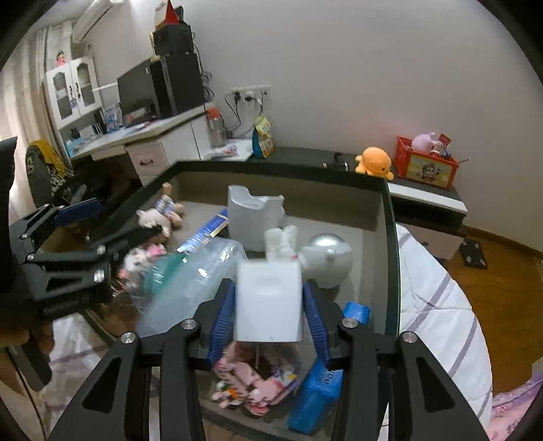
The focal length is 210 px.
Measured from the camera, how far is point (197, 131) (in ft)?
3.392

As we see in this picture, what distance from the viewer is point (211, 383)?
11.6 cm

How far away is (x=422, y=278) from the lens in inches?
6.15

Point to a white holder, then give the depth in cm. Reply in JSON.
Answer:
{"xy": [252, 217], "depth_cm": 17.8}

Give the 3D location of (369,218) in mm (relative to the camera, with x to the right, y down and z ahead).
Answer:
(112, -16, 211)

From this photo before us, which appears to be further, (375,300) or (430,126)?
(430,126)

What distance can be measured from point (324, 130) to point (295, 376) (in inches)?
46.60

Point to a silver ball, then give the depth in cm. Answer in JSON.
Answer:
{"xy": [328, 254], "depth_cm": 13.9}

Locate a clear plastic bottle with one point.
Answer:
(189, 281)

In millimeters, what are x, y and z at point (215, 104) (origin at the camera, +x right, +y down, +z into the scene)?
(-326, -807, 1114)

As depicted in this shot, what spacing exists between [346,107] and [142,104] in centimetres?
133.8

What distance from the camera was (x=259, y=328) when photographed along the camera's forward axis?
102 mm

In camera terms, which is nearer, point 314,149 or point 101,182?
point 314,149

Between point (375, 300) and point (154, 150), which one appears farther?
point (154, 150)

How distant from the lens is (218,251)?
131 millimetres

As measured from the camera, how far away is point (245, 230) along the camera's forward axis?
0.187 m

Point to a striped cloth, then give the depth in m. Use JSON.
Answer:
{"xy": [437, 314], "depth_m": 0.127}

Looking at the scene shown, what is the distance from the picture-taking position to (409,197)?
74.1 centimetres

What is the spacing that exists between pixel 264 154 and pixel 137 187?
1687 millimetres

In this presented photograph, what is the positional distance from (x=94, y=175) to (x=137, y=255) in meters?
1.835

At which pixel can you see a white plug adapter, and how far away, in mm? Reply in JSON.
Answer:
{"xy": [269, 302], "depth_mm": 108}

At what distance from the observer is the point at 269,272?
0.374ft
